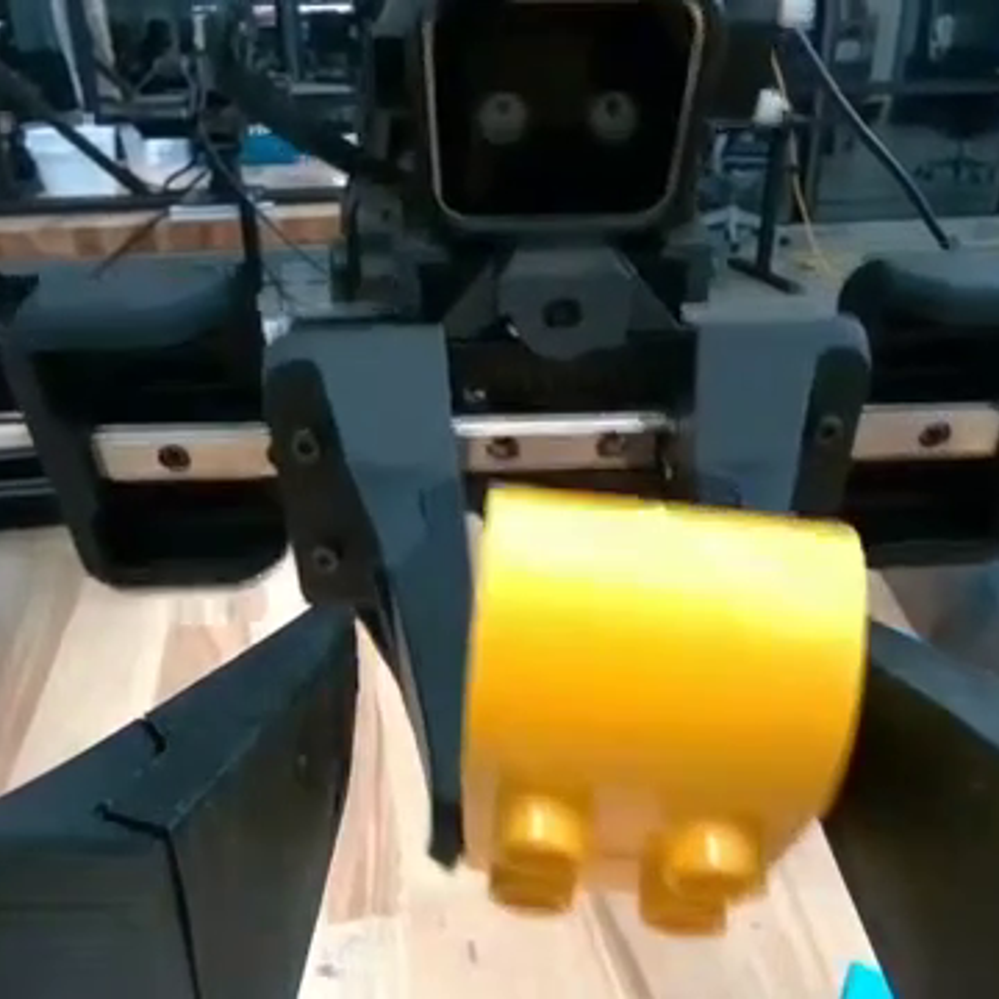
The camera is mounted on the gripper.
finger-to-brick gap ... 0.034 m
